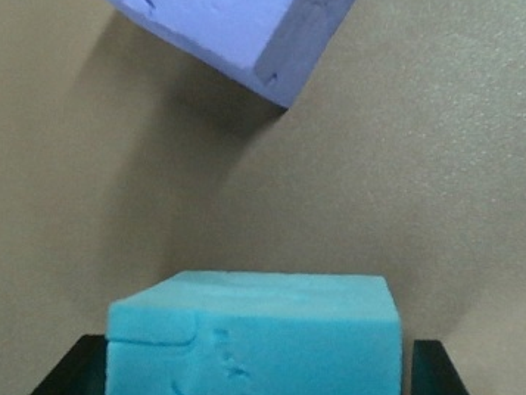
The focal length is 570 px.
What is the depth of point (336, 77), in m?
0.177
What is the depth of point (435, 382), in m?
0.129
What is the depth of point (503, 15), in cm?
17.2
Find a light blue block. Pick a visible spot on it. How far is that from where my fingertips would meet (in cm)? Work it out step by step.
Where the fingertips would meet: pixel (262, 374), depth ~ 16.4 cm
Light blue block: pixel (255, 383), depth ~ 11.5 cm
Forward = object depth - fingertip depth = 11.5 - 16.4 = -4.9 cm
Right of the fingertips ~ 0.2 cm
Down from the fingertips ~ -1.7 cm
Distance = sqrt(forward**2 + right**2 + down**2) = sqrt((-4.9)**2 + 0.2**2 + (-1.7)**2) = 5.2 cm
